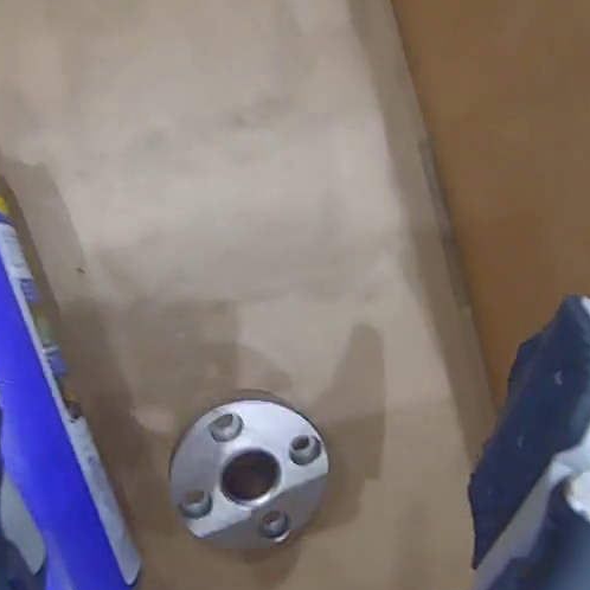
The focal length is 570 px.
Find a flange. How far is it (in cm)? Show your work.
Location: (248, 475)
Opposite edges: (170, 472), (328, 472)
Span in pixels = 328 - 170 = 158 px
True span ≈ 6.0 cm
Distance from the camera = focal length * true span / span in pixels = 570 * 6.0 / 158 = 21.6 cm
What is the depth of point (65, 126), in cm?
21.0
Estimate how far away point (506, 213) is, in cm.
16.8
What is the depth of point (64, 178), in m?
0.21
